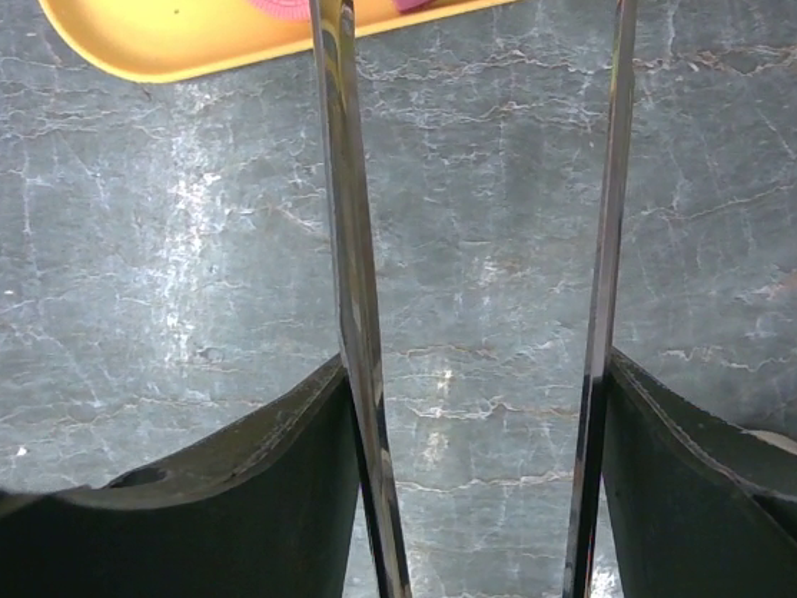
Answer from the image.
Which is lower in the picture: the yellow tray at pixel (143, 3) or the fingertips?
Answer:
the fingertips
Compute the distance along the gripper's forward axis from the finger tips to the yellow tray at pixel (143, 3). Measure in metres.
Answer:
about 0.137 metres
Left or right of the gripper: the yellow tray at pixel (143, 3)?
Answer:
left
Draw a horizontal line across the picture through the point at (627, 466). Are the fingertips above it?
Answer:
yes
